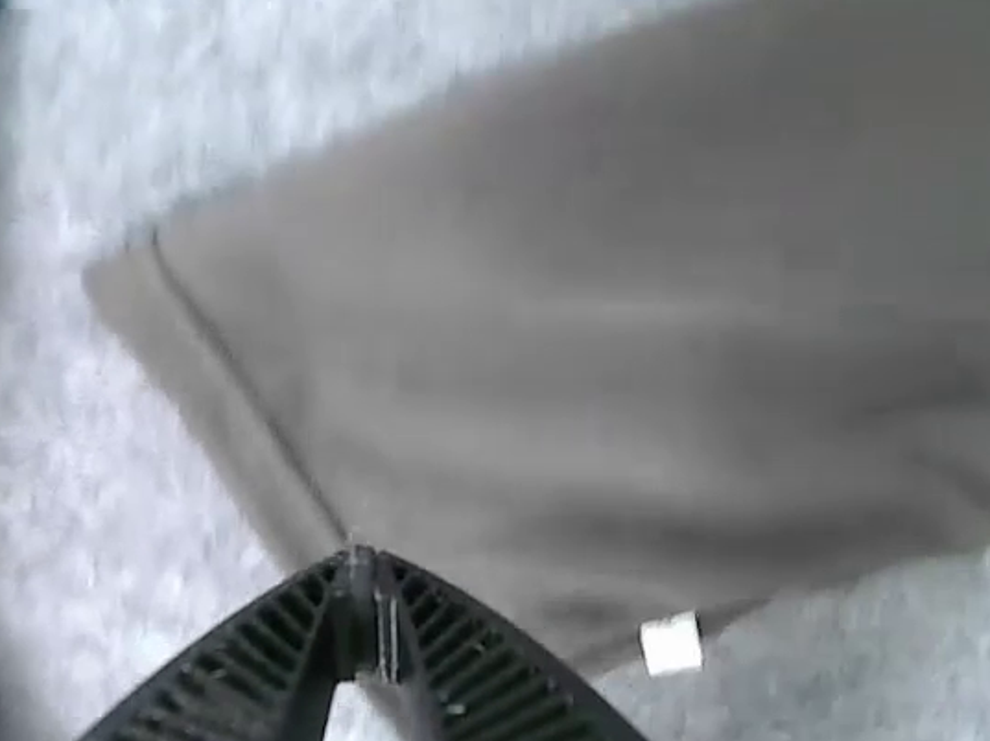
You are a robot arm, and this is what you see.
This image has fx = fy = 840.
Operator: To pick up the small white tag, how wide is it across (cm)? Digits only.
Robot: 1.6
Operator: Based on this photo, what's the distance between the dark shirt near x=611, y=314 and the small white tag near x=670, y=646 (cm)? Digits only.
Robot: 10.0
Operator: Tell me the distance from the viewpoint to the small white tag. [cm] Digits only.
Robot: 23.7
